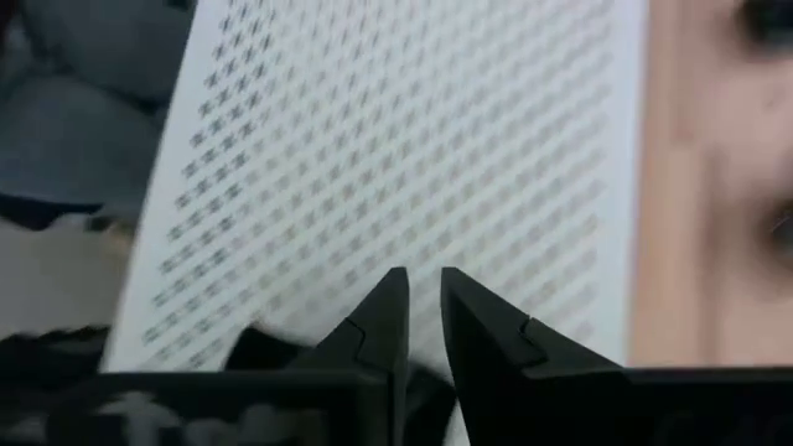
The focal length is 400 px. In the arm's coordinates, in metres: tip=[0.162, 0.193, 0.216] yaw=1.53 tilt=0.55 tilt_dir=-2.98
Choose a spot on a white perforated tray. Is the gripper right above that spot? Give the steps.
White perforated tray: at (400, 131)
Spot straight below the gripper: (438, 291)
Error right in the picture ≈ -0.017 m
Error up in the picture ≈ 0.076 m
Picture right, in the arm's axes = (cos(yaw), sin(yaw)) = (cos(1.53), sin(1.53)) = (0.041, 0.999)
Picture up, in the arm's axes = (-sin(yaw), cos(yaw)) = (-0.999, 0.041)
Move = error right × picture right + error up × picture up = -0.017 × (0.041, 0.999) + 0.076 × (-0.999, 0.041) = (-0.077, -0.014) m
Goal = tip + move = (0.162, 0.193) + (-0.077, -0.014) = (0.085, 0.179) m
Length of the move = √((-0.077)² + (-0.014)²) = 0.078 m
Lined up (within 0.02 m)? 0.078 ≥ 0.02, so no
